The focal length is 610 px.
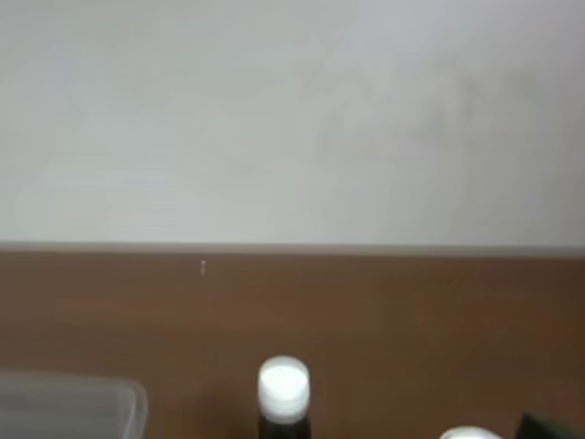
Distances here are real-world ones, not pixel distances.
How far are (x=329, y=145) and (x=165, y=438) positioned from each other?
33.7 cm

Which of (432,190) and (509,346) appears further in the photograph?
(432,190)

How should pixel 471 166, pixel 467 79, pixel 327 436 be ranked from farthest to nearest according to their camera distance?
pixel 471 166, pixel 467 79, pixel 327 436

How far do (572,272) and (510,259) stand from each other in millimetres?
56

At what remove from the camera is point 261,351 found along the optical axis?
0.548m

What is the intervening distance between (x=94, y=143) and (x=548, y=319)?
1.575 feet

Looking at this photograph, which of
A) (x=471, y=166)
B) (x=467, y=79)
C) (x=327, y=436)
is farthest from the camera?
(x=471, y=166)

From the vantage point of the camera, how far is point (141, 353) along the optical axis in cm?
54.2

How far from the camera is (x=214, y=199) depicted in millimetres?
678

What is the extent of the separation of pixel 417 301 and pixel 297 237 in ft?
0.488

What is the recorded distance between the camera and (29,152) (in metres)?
0.655

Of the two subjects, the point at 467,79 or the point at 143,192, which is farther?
the point at 143,192

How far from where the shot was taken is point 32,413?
378mm

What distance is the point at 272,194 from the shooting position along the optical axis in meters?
0.673

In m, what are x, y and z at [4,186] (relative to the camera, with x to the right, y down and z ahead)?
(-0.341, -0.040, 0.677)

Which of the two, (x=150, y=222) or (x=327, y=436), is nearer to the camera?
(x=327, y=436)

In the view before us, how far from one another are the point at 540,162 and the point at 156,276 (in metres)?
0.403

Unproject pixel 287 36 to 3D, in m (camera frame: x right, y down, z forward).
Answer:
(-0.007, -0.174, 0.595)

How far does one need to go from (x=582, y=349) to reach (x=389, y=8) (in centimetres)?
34.0

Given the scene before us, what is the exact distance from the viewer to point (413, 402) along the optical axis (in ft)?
1.644

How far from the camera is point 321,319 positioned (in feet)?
1.943

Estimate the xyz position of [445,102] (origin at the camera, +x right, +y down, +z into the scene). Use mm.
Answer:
(141, -112, 624)

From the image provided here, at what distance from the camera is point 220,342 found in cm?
55.9
